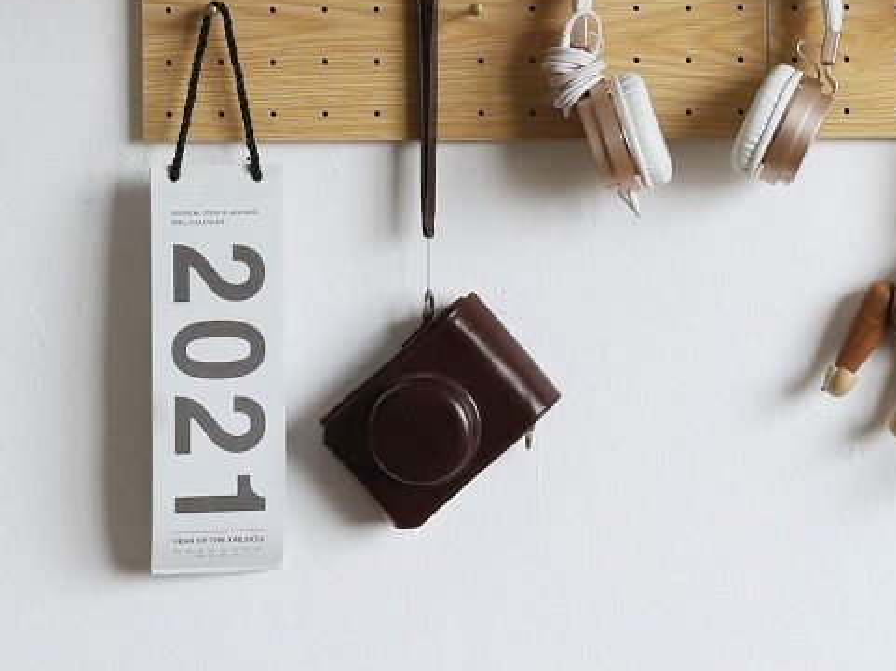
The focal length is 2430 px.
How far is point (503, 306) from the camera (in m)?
1.52
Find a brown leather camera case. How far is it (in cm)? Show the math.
Location: (438, 412)
Edges: (362, 483), (516, 340)
Span in pixels = sqrt((516 - 362)**2 + (483 - 340)**2) = 210 px
Physical span ~ 13.0 cm
Depth = focal length * physical span / span in pixels = 2430 * 13.0 / 210 = 150.4 cm
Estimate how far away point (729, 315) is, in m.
1.53
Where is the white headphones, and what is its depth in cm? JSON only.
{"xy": [626, 92], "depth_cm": 144.7}
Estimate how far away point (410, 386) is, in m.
1.49
